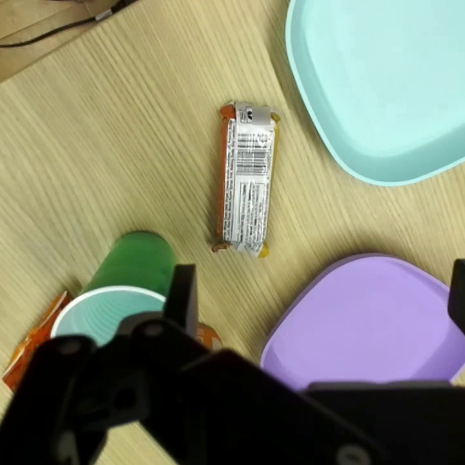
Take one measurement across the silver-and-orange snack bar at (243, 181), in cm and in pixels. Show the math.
Physical size ~ 11.7 cm
Edges: (237, 249), (250, 104)
Apparent size = sqrt((250 - 237)**2 + (249 - 104)**2) = 146 px
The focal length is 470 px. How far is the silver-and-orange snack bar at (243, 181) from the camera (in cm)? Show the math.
Depth = focal length * physical size / apparent size = 470 * 11.7 / 146 = 37.7 cm
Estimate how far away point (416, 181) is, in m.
0.37
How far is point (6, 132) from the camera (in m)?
0.36
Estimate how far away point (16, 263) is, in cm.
40.2
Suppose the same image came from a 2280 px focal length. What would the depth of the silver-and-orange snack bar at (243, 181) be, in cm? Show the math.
Depth = focal length * physical size / apparent size = 2280 * 11.7 / 146 = 182.7 cm
